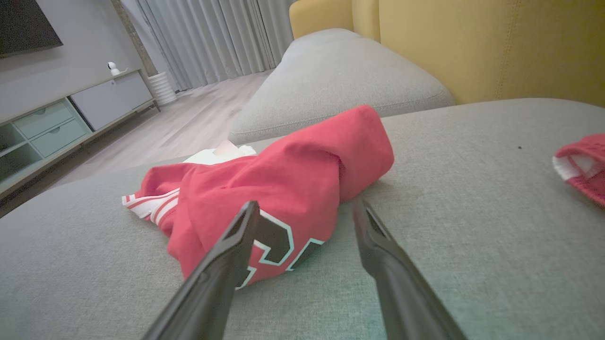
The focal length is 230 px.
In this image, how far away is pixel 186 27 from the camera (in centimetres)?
310.6

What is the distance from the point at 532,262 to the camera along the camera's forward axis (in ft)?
0.45

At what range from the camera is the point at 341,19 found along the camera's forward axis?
2253 mm

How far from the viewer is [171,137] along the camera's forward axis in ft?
5.94

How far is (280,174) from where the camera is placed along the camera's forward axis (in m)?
0.15

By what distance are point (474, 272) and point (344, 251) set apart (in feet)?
0.27

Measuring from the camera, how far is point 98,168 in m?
1.65

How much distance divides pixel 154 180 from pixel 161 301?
6.37 inches

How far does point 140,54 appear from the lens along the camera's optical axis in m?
2.71

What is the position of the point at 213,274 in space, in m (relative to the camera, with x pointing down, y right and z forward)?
(0.027, -0.028, 0.072)

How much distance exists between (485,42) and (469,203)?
439 millimetres

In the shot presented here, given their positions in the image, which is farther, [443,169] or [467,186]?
[443,169]

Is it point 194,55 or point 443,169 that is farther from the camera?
point 194,55

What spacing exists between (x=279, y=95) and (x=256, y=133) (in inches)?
6.06

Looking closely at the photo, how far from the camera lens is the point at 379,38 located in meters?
1.36

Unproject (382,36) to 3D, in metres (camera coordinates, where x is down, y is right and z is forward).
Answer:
(-0.816, 0.426, 1.227)

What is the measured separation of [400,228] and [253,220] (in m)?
0.12

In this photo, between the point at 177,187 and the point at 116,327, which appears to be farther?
the point at 177,187

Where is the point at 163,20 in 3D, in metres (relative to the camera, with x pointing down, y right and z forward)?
(-2.284, -1.886, 3.057)

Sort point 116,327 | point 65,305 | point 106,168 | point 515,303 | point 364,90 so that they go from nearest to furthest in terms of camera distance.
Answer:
point 515,303, point 116,327, point 65,305, point 364,90, point 106,168

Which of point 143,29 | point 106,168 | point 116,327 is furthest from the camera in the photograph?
point 143,29

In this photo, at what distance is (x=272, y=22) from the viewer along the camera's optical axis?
302.8 cm

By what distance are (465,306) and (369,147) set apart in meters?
0.12
